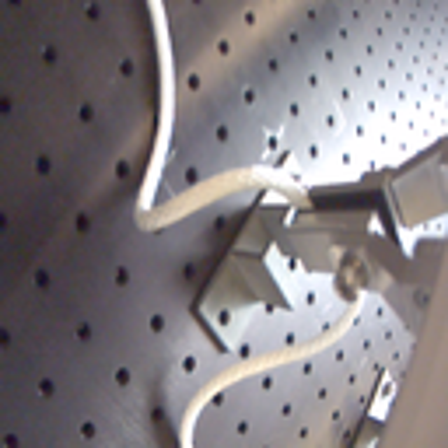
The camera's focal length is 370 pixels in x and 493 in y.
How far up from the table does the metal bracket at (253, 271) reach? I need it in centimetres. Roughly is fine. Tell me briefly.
It's 3 cm tall.

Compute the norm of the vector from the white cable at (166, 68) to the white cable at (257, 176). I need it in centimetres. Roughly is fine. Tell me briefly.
approx 6 cm

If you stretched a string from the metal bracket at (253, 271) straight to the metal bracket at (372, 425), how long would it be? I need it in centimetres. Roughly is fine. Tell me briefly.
Approximately 18 cm.

